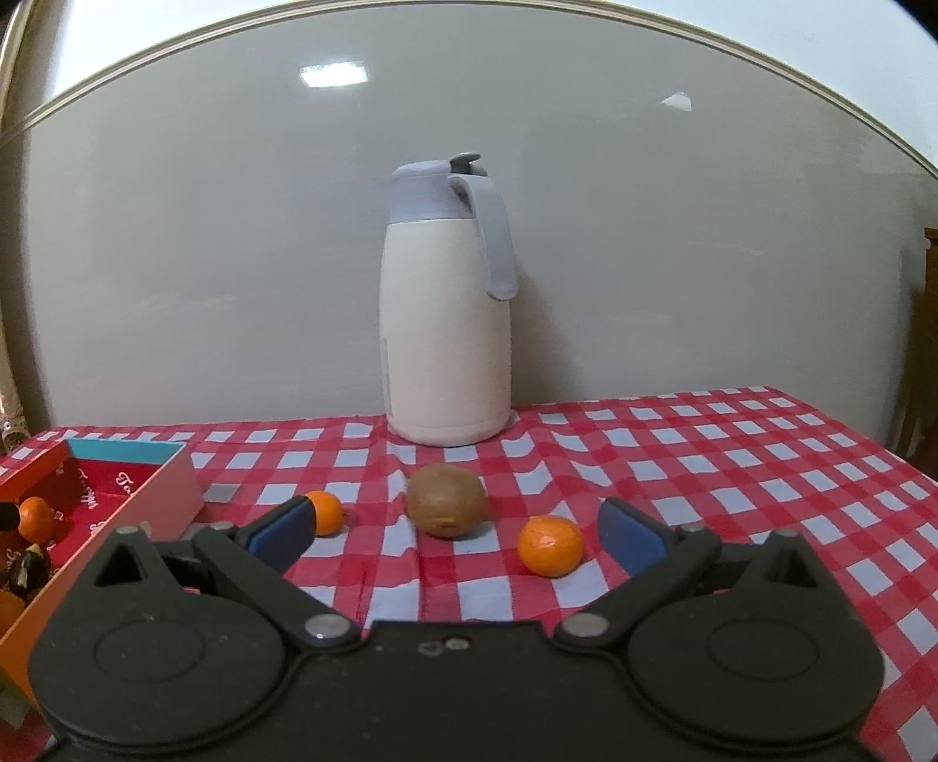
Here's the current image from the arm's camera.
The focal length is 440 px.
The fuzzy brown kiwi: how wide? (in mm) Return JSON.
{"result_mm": 52}
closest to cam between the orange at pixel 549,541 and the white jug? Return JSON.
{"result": "orange"}
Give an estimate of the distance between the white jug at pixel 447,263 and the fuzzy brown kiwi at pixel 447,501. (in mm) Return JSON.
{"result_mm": 195}
